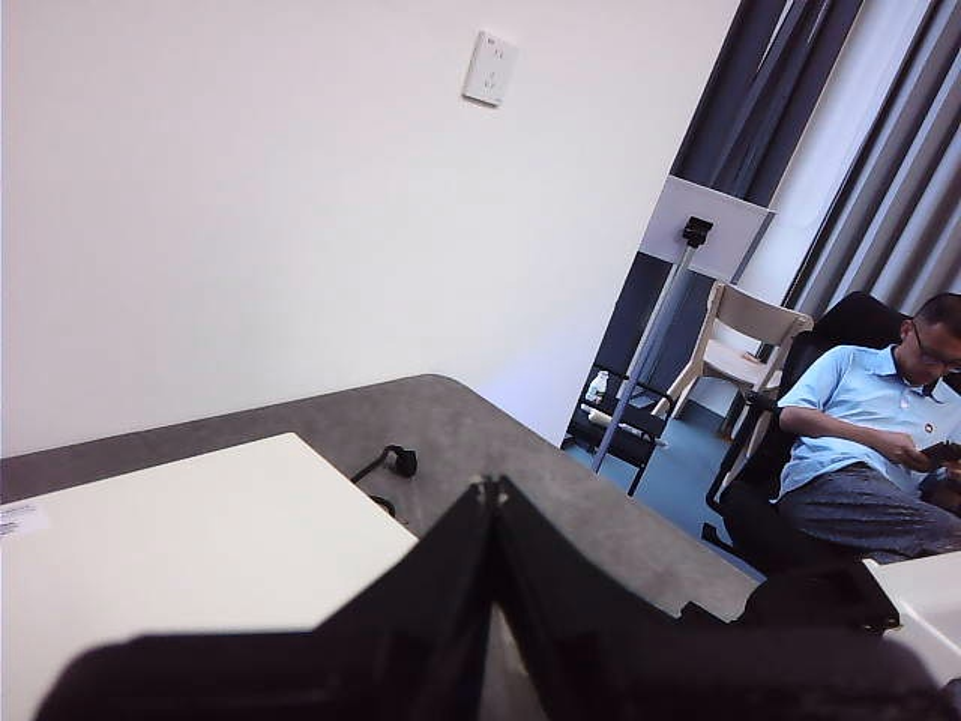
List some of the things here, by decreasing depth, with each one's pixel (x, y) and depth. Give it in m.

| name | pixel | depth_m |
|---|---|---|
| black office chair | [759, 535] | 1.787 |
| white board | [739, 224] | 1.756 |
| white wall socket | [493, 60] | 0.999 |
| black cable | [406, 464] | 0.892 |
| white board | [269, 535] | 0.434 |

